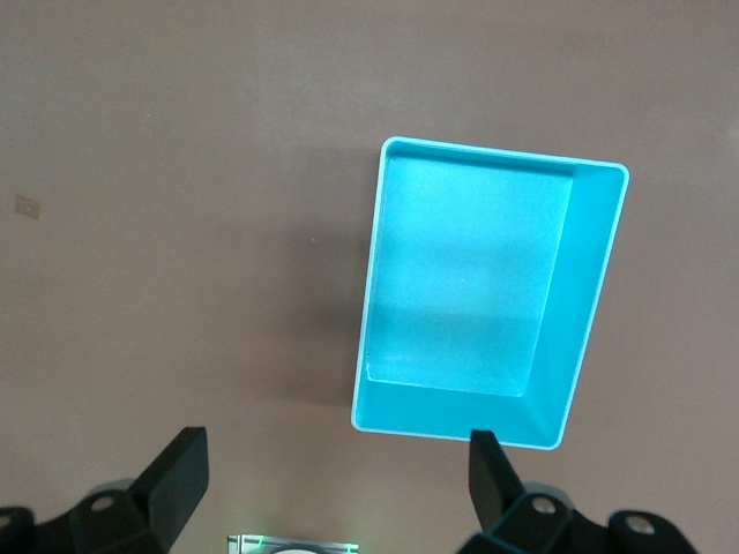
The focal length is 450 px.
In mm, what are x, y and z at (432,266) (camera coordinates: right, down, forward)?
(75, -16, 557)

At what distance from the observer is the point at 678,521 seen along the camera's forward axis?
654 millimetres

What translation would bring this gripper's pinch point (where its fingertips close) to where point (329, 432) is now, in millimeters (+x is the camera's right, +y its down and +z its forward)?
(-48, 154, 457)

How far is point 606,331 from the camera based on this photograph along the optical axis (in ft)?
1.893

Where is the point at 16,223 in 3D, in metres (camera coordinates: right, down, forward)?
(-0.441, -0.069, 0.549)

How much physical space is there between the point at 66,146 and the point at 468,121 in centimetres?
47.3

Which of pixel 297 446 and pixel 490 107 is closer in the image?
pixel 490 107

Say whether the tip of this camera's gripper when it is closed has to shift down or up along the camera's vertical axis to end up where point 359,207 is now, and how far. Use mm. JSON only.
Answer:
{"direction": "up", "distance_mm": 146}

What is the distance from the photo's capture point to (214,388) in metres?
0.606

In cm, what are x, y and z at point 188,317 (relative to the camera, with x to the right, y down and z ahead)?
(-23.8, 5.1, 57.9)

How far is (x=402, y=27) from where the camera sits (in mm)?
487

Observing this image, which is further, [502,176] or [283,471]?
[283,471]

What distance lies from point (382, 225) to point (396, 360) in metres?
0.181

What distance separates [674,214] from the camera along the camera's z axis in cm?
53.6

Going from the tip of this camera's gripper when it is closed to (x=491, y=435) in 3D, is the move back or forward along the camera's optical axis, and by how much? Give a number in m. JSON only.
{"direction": "back", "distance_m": 0.026}

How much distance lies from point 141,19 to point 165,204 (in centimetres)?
20.4

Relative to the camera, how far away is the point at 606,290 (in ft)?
1.845

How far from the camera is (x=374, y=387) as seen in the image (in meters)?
0.588

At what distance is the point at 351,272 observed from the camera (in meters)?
0.560

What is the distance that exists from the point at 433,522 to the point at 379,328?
319 millimetres

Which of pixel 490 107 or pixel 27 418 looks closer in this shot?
pixel 490 107

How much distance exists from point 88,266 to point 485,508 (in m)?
0.592

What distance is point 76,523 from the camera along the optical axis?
100 millimetres

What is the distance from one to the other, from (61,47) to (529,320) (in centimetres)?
63.7

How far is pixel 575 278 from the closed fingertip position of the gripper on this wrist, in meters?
0.416
